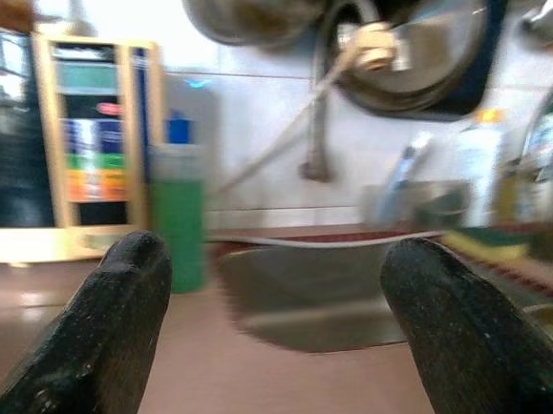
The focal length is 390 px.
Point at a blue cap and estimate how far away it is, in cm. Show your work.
Position in the image: (178, 126)
Edges: (166, 127), (191, 127)
Span in pixels = 191 - 166 = 25 px
Real span ≈ 2.7 cm
Distance from the camera = focal length · real span / span in pixels = 390 · 2.7 / 25 = 42.1 cm
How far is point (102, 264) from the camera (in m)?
0.083
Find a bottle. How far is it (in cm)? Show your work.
Position in the image: (178, 193)
Edges: (153, 202), (203, 201)
Span in pixels = √((203 - 153)² + (202 - 201)²) = 50 px
Real span ≈ 5.8 cm
Distance from the camera = focal length · real span / span in pixels = 390 · 5.8 / 50 = 45.2 cm
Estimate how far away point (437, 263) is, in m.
0.085
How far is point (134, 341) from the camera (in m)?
0.074
